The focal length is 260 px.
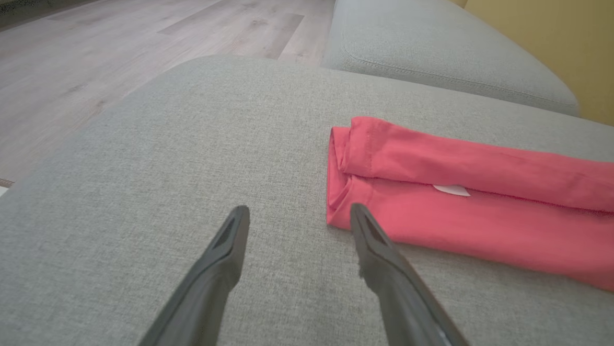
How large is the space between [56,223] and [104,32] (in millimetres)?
1756

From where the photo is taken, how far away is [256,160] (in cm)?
19.8

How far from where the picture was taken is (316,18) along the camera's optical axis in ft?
6.987

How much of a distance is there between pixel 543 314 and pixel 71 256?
10.59 inches

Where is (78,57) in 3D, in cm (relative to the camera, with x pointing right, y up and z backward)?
(-104.9, 53.4, -112.7)

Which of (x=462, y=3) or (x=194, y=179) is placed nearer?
(x=194, y=179)

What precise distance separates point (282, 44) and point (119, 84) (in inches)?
35.54

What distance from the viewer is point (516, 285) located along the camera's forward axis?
14.6 cm

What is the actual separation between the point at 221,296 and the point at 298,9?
2.627m

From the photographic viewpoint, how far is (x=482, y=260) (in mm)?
155

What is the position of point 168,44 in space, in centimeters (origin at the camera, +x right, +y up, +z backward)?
(-72.9, 67.6, -134.0)

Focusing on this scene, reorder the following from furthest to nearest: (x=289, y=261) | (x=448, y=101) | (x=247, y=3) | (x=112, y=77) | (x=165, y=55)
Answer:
(x=247, y=3) > (x=165, y=55) > (x=112, y=77) > (x=448, y=101) > (x=289, y=261)

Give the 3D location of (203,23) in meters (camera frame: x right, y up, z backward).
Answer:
(-0.672, 0.970, -1.676)

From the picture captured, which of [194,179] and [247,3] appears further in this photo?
[247,3]

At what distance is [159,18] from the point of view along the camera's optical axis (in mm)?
1658

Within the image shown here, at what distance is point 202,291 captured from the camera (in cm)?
6.4

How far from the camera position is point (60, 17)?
1503 mm

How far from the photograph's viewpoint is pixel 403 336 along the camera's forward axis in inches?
2.52

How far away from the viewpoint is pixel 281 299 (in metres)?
0.128

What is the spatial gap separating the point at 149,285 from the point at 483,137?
302 millimetres

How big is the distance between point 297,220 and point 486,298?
11.7 cm

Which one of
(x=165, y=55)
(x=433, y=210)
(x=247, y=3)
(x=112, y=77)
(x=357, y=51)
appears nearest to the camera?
(x=433, y=210)

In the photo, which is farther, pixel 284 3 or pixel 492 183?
pixel 284 3
